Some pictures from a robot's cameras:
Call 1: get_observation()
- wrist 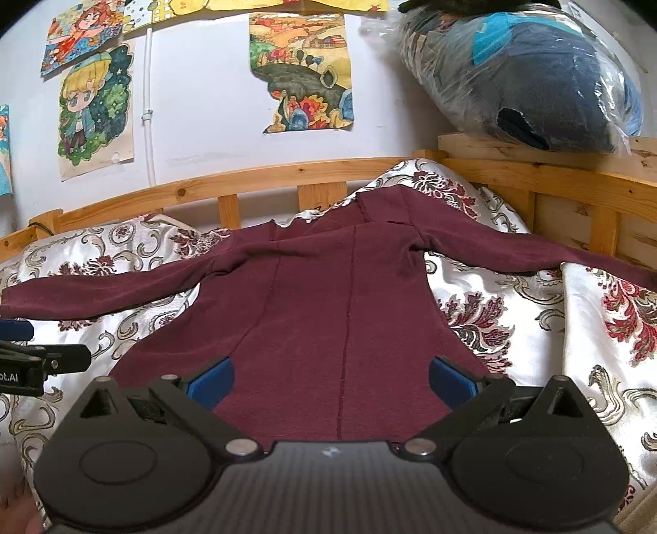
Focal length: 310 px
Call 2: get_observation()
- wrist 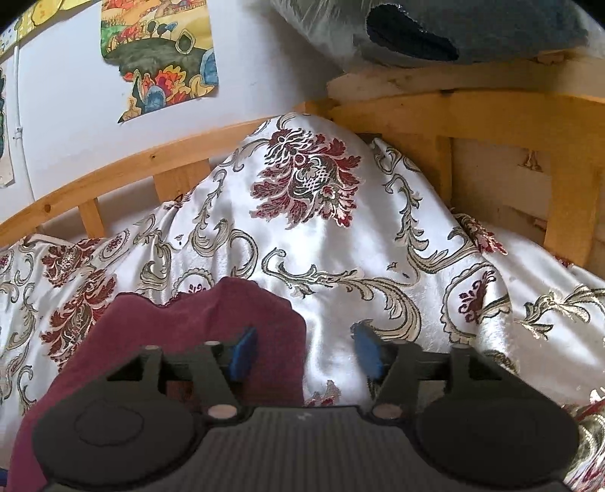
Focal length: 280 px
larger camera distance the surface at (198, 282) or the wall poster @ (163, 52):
The wall poster @ (163, 52)
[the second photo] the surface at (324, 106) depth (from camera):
51.7 cm
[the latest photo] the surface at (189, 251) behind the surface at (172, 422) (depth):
29.7 cm
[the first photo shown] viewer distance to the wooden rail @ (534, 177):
44.3 cm
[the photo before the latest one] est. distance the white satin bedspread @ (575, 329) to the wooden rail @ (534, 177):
37.9 cm
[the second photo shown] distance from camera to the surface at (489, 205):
26.8 cm
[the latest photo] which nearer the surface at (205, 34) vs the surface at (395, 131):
The surface at (395, 131)
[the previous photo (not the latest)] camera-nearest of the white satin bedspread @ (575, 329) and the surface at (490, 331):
The white satin bedspread @ (575, 329)
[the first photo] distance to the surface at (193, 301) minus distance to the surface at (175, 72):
-12.9 cm
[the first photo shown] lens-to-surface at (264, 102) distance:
66.8 cm
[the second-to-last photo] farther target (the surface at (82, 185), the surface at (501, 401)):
The surface at (82, 185)
